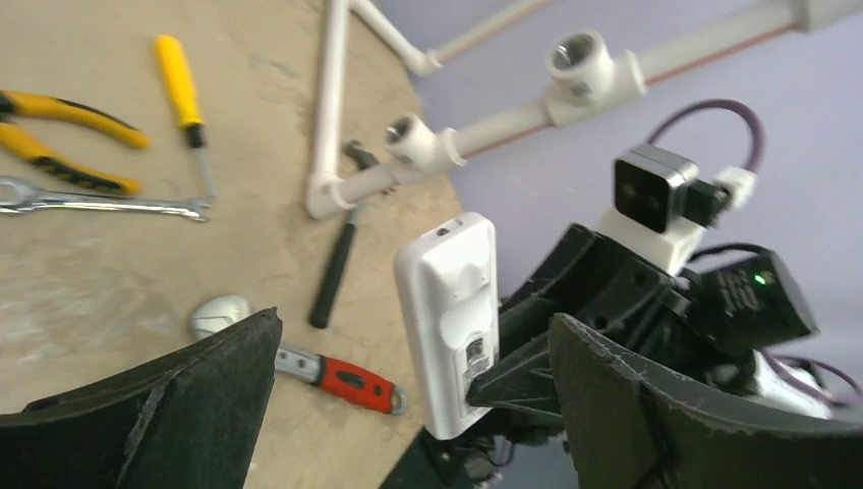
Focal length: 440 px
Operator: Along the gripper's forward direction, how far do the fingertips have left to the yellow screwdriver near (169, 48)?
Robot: 0.29 meters
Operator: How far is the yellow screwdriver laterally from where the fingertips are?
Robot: 0.22 meters left
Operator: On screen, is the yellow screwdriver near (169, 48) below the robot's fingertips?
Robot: no
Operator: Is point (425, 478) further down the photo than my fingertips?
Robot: yes
